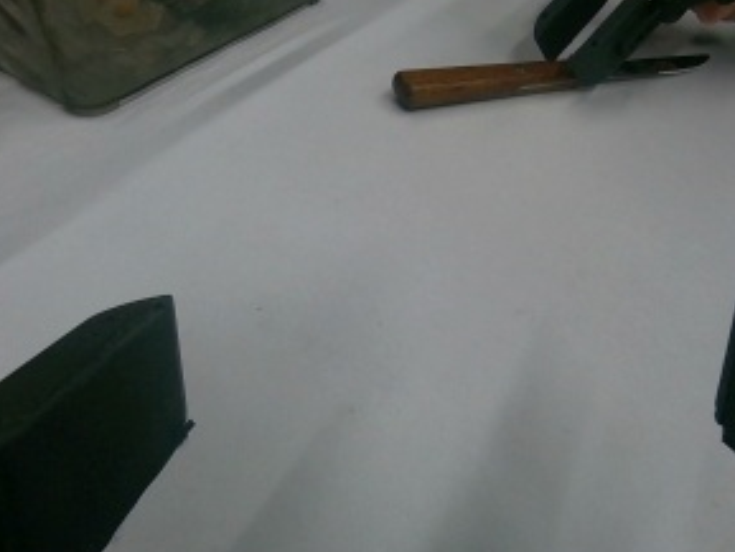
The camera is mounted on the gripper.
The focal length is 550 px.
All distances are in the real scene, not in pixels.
pixel (x=97, y=342) distance from pixel (x=614, y=324): 14.4 cm
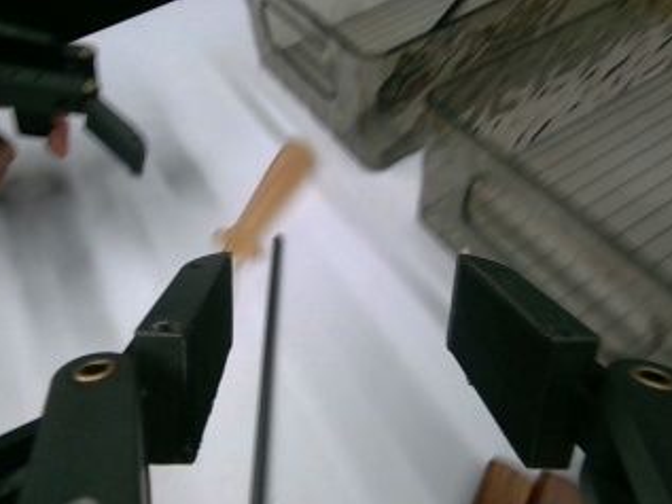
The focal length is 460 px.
pixel (x=637, y=157) distance from pixel (x=268, y=297): 21.3 cm
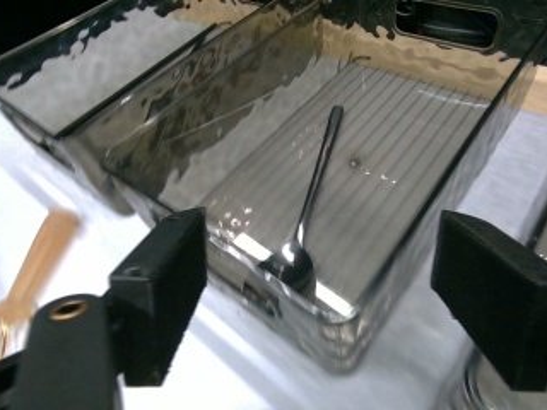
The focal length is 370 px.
pixel (x=183, y=292) distance from pixel (x=301, y=86): 25.6 cm
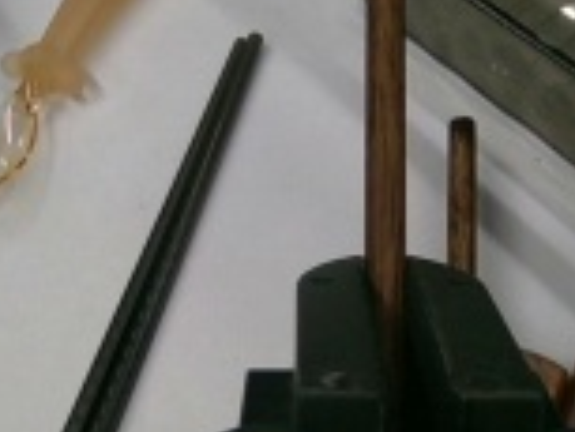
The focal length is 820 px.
pixel (x=144, y=110) distance from pixel (x=291, y=95): 4.3 cm
